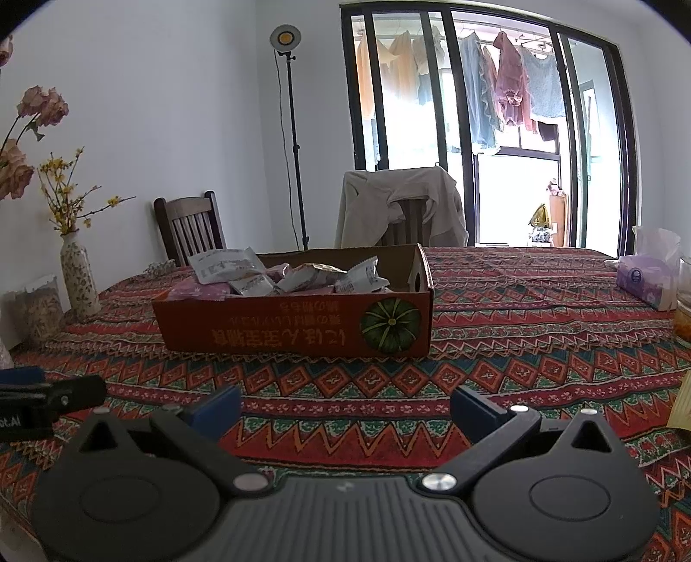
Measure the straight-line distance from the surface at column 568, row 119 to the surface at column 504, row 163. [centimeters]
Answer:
about 145 cm
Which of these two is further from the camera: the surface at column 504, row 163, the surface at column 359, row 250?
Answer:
the surface at column 504, row 163
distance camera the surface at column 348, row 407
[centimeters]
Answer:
about 25 cm
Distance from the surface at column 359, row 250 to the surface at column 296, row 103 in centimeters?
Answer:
about 179 cm
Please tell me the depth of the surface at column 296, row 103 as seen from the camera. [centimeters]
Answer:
about 173 cm
